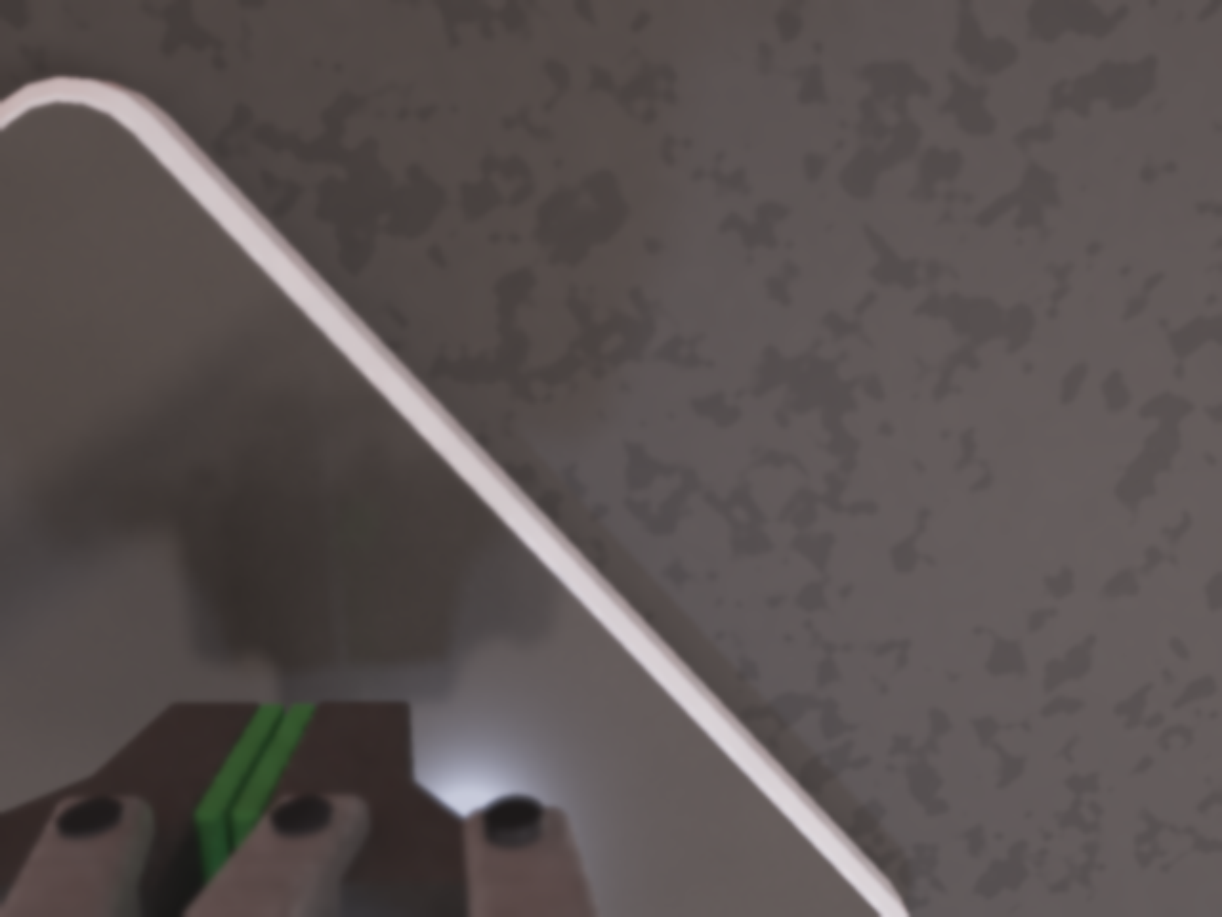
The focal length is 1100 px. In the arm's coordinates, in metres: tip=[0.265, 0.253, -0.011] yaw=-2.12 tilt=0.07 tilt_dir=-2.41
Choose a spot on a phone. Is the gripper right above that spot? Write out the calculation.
Phone: at (321, 539)
Going straight down, the gripper lands at: (334, 705)
Offset right in the picture ≈ 0.001 m
Offset up in the picture ≈ 0.020 m
Picture right, in the arm's axes = (cos(yaw), sin(yaw)) = (cos(-2.12), sin(-2.12)) = (-0.522, -0.853)
Picture up, in the arm's axes = (-sin(yaw), cos(yaw)) = (0.853, -0.522)
Move = offset right · picture right + offset up · picture up = 0.001 · (-0.522, -0.853) + 0.020 · (0.853, -0.522) = (0.017, -0.011) m
Target = tip + move = (0.265, 0.253) + (0.017, -0.011) = (0.282, 0.242) m
Distance to move = √(0.017² + (-0.011)²) = 0.02025 m
Lined up (within 0.02 m)? 0.02025 ≥ 0.02, so no
